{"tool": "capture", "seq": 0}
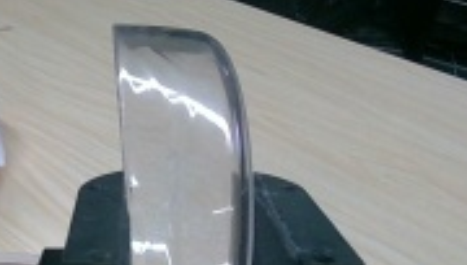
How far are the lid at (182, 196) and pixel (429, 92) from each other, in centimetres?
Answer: Somewhere around 43.7 cm.
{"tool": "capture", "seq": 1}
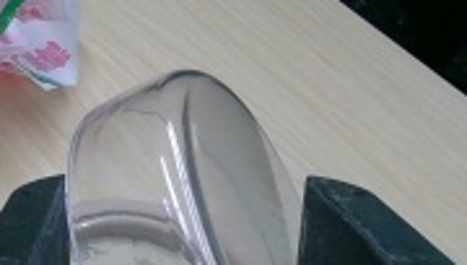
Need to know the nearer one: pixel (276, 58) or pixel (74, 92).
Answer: Closer: pixel (74, 92)
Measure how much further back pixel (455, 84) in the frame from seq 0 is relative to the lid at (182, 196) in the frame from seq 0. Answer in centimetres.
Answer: It's 42.0 cm deeper.
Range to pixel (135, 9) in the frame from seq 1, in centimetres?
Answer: Roughly 44.2 cm from the viewpoint.
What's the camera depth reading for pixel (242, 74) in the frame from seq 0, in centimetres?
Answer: Looks like 49.1 cm.
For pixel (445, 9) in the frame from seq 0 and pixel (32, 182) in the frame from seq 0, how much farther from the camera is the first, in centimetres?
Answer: That's about 179.7 cm.
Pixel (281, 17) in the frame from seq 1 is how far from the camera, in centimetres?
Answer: Maybe 52.6 cm.
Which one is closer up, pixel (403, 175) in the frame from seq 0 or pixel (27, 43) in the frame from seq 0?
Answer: Pixel (403, 175) in the frame from seq 0 sits closer.
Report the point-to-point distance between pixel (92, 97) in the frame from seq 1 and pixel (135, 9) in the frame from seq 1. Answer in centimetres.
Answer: Roughly 12.5 cm in a straight line.
